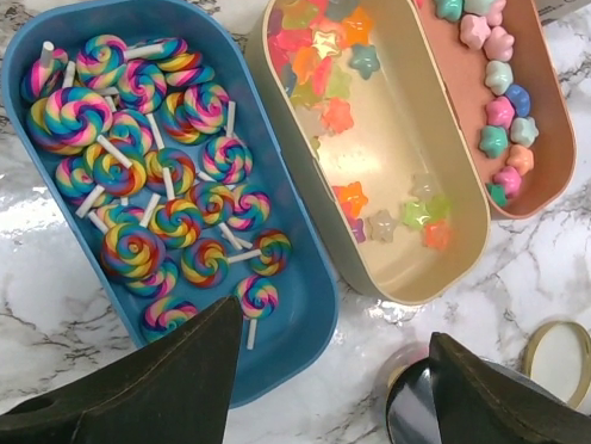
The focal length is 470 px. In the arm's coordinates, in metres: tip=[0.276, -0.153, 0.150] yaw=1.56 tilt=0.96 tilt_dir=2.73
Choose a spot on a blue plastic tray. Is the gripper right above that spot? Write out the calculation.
Blue plastic tray: pixel (296, 332)
Going straight down, the gripper lands at: (224, 312)
Error right in the picture ≈ 0.040 m
Error up in the picture ≈ -0.013 m
Picture right, in the arm's axes = (cos(yaw), sin(yaw)) = (cos(1.56), sin(1.56)) = (0.011, 1.000)
Picture up, in the arm's axes = (-sin(yaw), cos(yaw)) = (-1.000, 0.011)
Move = error right × picture right + error up × picture up = 0.040 × (0.011, 1.000) + (-0.013) × (-1.000, 0.011) = (0.013, 0.040) m
New position = tip + move = (0.276, -0.153) + (0.013, 0.040) = (0.289, -0.113) m
Distance to move = √(0.013² + 0.040²) = 0.042 m
Lined up (within 0.02 m)? 0.042 ≥ 0.02, so no
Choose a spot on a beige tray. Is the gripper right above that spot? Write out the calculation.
Beige tray: pixel (404, 134)
Going straight down, the gripper lands at: (224, 312)
Error right in the picture ≈ 0.119 m
Error up in the picture ≈ 0.115 m
Picture right, in the arm's axes = (cos(yaw), sin(yaw)) = (cos(1.56), sin(1.56)) = (0.011, 1.000)
Picture up, in the arm's axes = (-sin(yaw), cos(yaw)) = (-1.000, 0.011)
Move = error right × picture right + error up × picture up = 0.119 × (0.011, 1.000) + 0.115 × (-1.000, 0.011) = (-0.114, 0.120) m
New position = tip + move = (0.276, -0.153) + (-0.114, 0.120) = (0.162, -0.033) m
Distance to move = √((-0.114)² + 0.120²) = 0.166 m
Lined up (within 0.02 m)? 0.166 ≥ 0.02, so no
